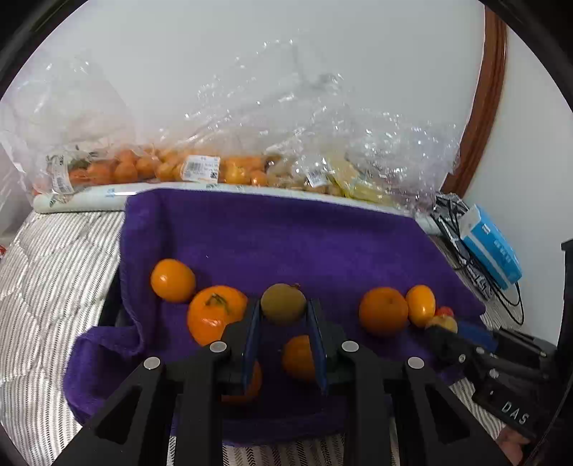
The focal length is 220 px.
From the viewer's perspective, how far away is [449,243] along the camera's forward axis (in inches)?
12.92

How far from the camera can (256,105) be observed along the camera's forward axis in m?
0.269

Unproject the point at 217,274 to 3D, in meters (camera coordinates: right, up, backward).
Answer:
(-0.055, -0.021, -0.180)

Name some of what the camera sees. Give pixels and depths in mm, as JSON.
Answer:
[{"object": "purple towel", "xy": [287, 237], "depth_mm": 231}, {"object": "smaller orange", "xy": [297, 357], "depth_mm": 117}, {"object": "brownish-green fruit", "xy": [283, 303], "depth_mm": 112}, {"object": "big stemmed orange", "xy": [215, 312], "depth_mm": 117}]

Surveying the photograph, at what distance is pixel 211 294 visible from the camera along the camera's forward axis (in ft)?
0.408

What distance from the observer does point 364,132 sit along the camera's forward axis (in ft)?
0.976

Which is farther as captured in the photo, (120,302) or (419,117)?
(419,117)

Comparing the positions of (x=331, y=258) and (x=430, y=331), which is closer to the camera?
(x=430, y=331)

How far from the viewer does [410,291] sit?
0.184 m

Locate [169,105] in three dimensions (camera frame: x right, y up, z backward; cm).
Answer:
(-17.1, 21.5, -24.7)

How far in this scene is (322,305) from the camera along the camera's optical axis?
179 mm

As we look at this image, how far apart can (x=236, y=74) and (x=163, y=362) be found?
0.331m

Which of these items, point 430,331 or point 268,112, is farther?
point 268,112

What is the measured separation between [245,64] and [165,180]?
0.201 metres

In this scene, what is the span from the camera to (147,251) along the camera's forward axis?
5.93 inches

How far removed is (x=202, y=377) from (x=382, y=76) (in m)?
0.492

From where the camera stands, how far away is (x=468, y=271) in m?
0.268

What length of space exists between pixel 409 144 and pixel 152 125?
42.0 cm
